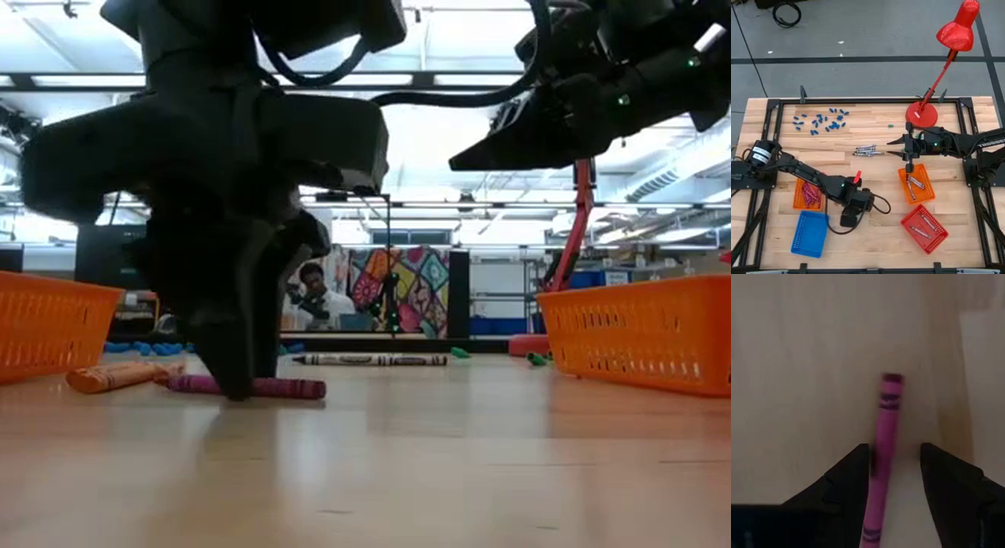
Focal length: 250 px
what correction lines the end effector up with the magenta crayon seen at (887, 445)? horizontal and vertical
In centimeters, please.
Go 0.6 cm to the left and 0.6 cm up.

